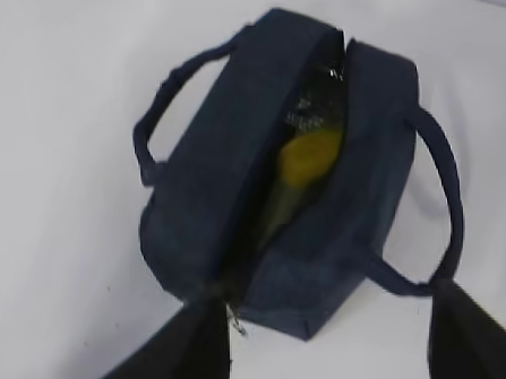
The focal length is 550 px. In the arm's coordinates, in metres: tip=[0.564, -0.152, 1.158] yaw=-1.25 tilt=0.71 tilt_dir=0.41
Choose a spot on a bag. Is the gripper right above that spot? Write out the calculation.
Bag: at (221, 195)
Where the gripper would land: (350, 351)
Error right in the picture ≈ -0.077 m
Error up in the picture ≈ 0.094 m
Picture right, in the arm's axes = (cos(yaw), sin(yaw)) = (cos(-1.25), sin(-1.25)) = (0.315, -0.949)
Picture up, in the arm's axes = (-sin(yaw), cos(yaw)) = (0.949, 0.315)
Move = error right × picture right + error up × picture up = -0.077 × (0.315, -0.949) + 0.094 × (0.949, 0.315) = (0.065, 0.103) m
Goal = tip + move = (0.564, -0.152) + (0.065, 0.103) = (0.629, -0.049) m
Length of the move = √(0.065² + 0.103²) = 0.122 m
Lined up (within 0.02 m)? 0.122 ≥ 0.02, so no
